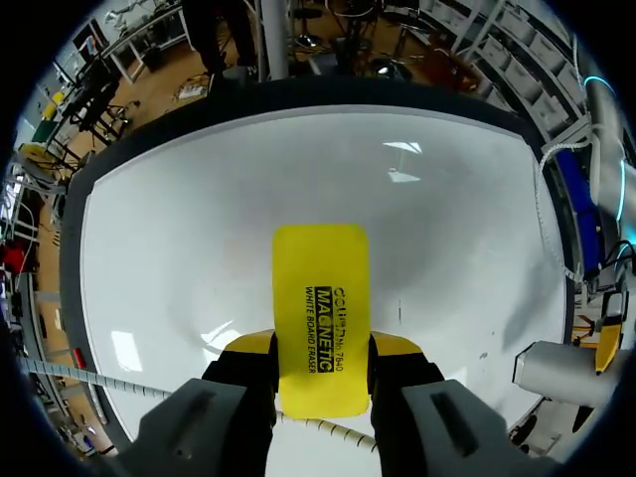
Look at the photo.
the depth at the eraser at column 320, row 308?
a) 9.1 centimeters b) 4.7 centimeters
a)
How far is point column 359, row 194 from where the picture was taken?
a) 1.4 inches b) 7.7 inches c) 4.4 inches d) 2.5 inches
b)
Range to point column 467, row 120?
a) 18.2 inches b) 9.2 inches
b)
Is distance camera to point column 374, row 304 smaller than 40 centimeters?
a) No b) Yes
b)
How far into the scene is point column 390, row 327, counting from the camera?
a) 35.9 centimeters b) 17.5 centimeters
b)
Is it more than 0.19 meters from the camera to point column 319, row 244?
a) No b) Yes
a)
